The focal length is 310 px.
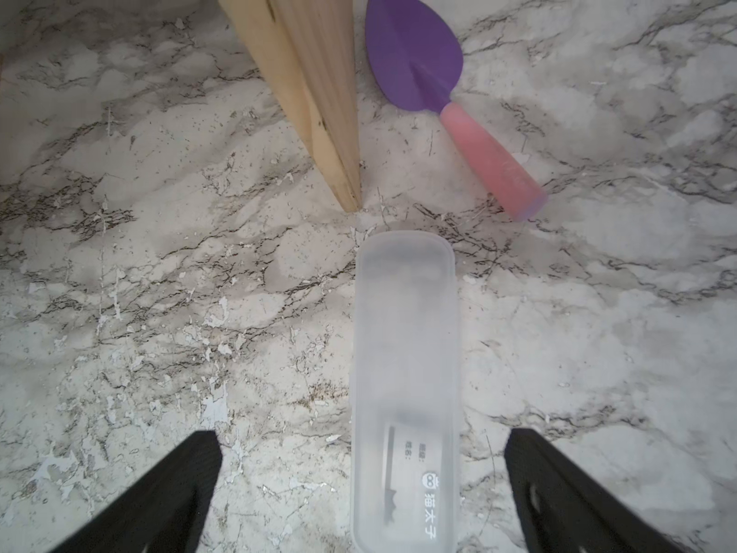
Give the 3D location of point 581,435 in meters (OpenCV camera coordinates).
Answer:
(0.149, 0.104, 0.225)

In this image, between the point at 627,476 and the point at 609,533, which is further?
the point at 627,476

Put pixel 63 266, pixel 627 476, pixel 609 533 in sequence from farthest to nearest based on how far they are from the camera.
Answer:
pixel 63 266, pixel 627 476, pixel 609 533

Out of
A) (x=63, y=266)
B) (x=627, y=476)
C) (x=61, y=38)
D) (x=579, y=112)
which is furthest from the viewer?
(x=61, y=38)

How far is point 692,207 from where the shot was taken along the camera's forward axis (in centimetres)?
23.4

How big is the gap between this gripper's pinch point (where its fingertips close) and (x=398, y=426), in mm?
140

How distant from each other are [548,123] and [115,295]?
1.301ft

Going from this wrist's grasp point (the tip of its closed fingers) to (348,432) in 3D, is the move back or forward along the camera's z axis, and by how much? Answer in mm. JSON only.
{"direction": "forward", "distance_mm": 144}

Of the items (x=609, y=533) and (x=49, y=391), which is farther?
(x=49, y=391)

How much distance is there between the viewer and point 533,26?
260mm

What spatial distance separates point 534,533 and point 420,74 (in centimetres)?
28.3

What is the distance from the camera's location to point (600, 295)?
233 mm

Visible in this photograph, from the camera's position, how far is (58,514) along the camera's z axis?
0.256 m

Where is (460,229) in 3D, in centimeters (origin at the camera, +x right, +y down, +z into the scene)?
(7.2, -3.4, 24.8)

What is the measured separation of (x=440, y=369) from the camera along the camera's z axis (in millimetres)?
234

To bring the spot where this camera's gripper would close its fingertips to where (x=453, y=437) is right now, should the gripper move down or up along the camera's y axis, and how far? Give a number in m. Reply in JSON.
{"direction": "down", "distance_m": 0.057}

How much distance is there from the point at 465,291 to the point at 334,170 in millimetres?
132

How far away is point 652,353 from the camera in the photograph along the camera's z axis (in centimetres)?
22.6

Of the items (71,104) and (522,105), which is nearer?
(522,105)

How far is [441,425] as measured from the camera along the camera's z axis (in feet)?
0.744

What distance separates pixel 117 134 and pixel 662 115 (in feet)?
1.543

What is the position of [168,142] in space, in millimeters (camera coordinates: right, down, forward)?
(-191, -119, 284)

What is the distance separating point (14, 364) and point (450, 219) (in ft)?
1.370

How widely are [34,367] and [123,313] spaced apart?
10.1 centimetres

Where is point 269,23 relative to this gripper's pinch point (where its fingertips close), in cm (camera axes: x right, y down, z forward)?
(-2.4, -11.8, -0.9)

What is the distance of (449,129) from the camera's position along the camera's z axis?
9.71 inches

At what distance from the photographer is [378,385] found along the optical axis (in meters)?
0.235
